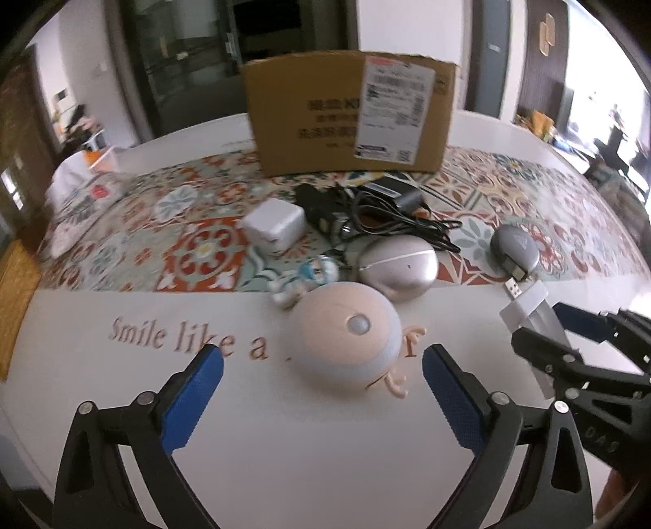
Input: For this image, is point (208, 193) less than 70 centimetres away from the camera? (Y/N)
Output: Y
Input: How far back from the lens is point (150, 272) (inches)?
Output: 8.7 inches
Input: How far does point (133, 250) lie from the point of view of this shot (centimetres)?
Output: 24.6 centimetres
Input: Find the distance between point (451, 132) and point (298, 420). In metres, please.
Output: 0.546 metres
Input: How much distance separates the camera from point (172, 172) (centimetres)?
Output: 36.9 centimetres
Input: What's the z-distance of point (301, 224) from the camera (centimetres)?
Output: 21.8 centimetres
